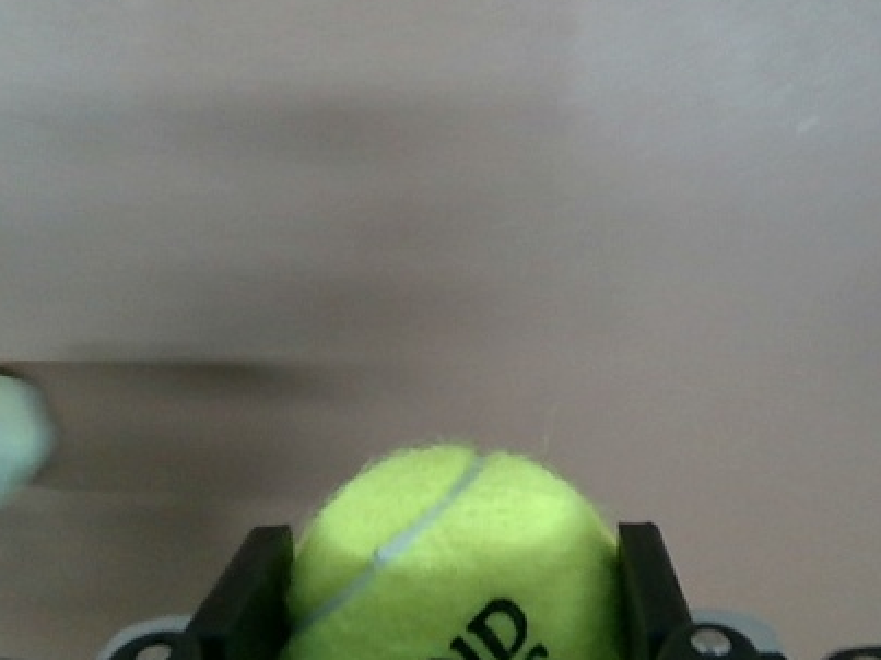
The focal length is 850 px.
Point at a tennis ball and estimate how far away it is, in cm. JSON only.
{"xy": [453, 597], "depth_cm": 12.3}
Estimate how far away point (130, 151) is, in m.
0.435
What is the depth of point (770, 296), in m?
0.439
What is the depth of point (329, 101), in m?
0.427
